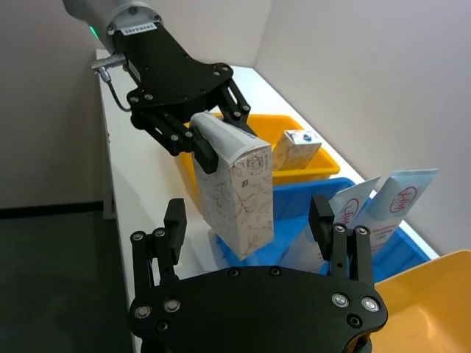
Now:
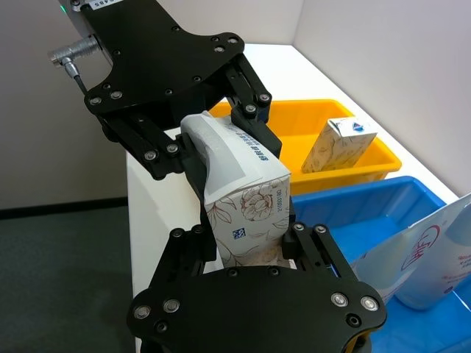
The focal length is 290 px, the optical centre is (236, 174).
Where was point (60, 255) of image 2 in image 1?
[9, 262]
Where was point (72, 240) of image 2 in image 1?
[23, 246]
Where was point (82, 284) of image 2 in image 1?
[34, 291]
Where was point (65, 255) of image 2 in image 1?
[15, 262]
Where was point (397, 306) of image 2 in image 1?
hidden
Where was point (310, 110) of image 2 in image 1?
[269, 123]
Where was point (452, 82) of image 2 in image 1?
[377, 108]
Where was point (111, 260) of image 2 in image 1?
[67, 266]
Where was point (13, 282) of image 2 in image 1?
out of view
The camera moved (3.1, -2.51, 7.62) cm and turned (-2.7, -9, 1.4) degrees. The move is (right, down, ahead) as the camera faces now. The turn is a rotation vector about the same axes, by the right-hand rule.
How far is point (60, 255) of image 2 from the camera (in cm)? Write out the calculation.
In image 1: (9, 262)
Lens distortion: small
Without the rotation = (9, 262) rotated by (2.7, 9, -1.4) degrees = (79, 244)
Parallax in x = 79 − 60 = 19 px
Pixels from centre = 79 − 236 = -157 px
Depth = (focal length × move right − pixels from centre × move ahead) ÷ parallax = (290 × 3.1 − (-157) × 7.62) ÷ 19 = (899 − (-1196.34)) ÷ 19 = 2095.34 ÷ 19 = 110.3 cm
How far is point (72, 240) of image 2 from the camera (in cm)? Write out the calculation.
In image 1: (23, 246)
Lens distortion: small
Without the rotation = (23, 246) rotated by (2.7, 9, -1.4) degrees = (89, 230)
Parallax in x = 89 − 72 = 17 px
Pixels from centre = 89 − 236 = -147 px
Depth = (focal length × move right − pixels from centre × move ahead) ÷ parallax = (290 × 3.1 − (-147) × 7.62) ÷ 17 = (899 − (-1120.14)) ÷ 17 = 2019.14 ÷ 17 = 118.8 cm
